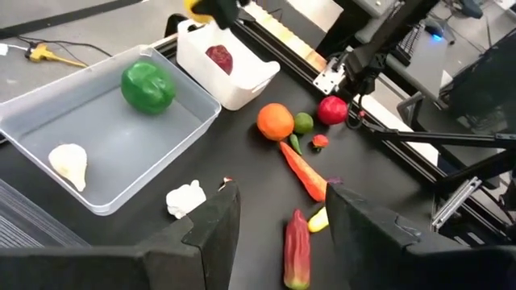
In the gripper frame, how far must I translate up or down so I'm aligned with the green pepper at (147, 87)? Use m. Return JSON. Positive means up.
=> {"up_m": 0.003}
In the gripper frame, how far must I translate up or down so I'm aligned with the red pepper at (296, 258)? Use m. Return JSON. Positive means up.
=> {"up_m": -0.249}
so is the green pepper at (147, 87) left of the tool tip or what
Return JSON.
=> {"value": true}
